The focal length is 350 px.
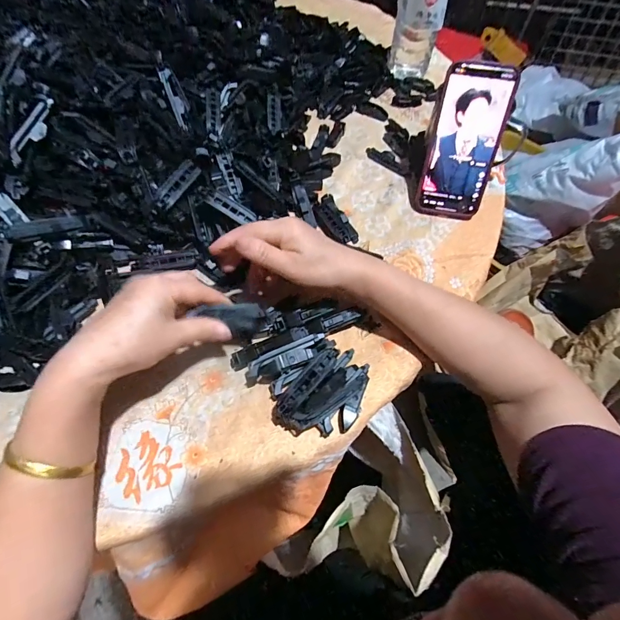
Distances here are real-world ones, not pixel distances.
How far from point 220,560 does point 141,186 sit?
0.439 metres

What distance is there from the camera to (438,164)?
1.376 ft

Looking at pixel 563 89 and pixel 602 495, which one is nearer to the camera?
pixel 602 495

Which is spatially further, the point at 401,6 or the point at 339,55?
the point at 339,55

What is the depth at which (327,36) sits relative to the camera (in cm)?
57.3

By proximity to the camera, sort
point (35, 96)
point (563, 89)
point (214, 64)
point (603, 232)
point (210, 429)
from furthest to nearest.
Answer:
1. point (563, 89)
2. point (603, 232)
3. point (214, 64)
4. point (35, 96)
5. point (210, 429)

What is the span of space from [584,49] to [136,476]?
76.09 inches

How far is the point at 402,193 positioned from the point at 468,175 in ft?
0.267

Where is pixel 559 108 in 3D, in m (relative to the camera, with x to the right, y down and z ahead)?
(0.892, -0.718, 1.254)

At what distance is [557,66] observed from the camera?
55.05 inches

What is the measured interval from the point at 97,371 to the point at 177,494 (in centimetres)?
12.5

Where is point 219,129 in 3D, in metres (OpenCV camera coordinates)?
(-0.115, -0.230, 0.446)

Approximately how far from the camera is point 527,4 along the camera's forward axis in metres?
1.414

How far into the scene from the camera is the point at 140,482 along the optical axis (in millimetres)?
291

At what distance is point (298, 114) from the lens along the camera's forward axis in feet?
1.674

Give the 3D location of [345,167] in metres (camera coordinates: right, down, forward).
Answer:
(0.048, -0.197, 0.484)

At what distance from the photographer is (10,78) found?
0.365 m

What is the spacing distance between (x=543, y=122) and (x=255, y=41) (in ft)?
4.421

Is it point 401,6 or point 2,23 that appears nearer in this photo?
point 401,6

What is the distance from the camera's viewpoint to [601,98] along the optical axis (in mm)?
1081

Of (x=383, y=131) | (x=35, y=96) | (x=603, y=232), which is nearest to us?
(x=35, y=96)

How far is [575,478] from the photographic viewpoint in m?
0.257

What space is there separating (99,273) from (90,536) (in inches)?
9.38
